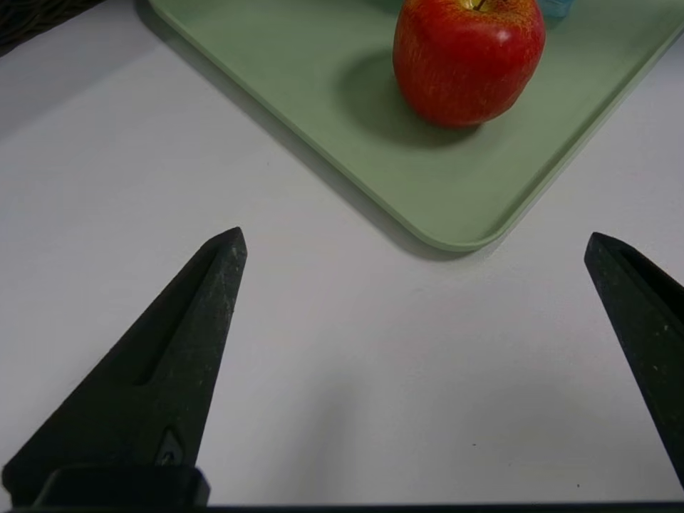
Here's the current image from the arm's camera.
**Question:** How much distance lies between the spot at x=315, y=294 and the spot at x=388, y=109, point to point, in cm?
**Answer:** Just about 12.3 centimeters.

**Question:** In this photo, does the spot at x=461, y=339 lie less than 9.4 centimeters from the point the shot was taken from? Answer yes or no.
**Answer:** No

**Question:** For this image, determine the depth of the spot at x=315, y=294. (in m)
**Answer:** Roughly 0.228 meters from the viewpoint.

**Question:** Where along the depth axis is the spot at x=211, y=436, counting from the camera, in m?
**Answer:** Depth: 0.201 meters.

